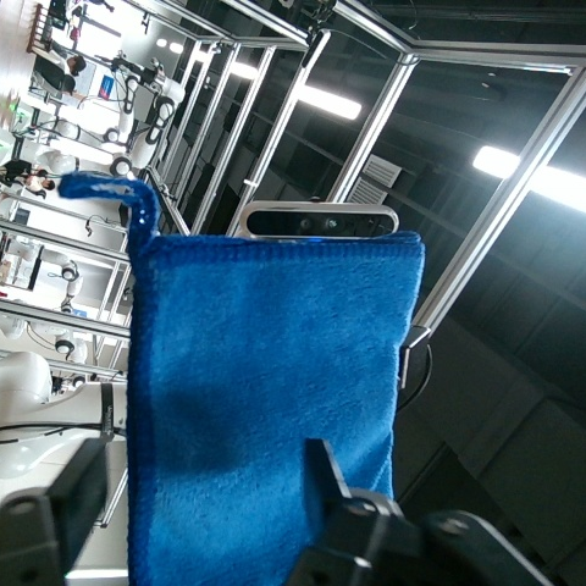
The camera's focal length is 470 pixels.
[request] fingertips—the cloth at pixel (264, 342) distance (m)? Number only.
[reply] 0.054
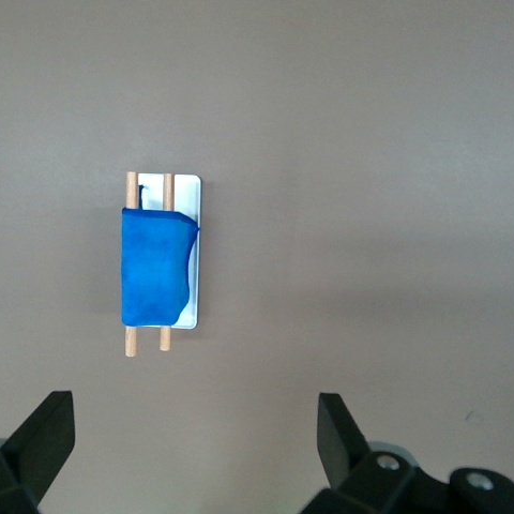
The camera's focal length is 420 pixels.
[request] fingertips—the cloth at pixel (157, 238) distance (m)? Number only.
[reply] 0.380
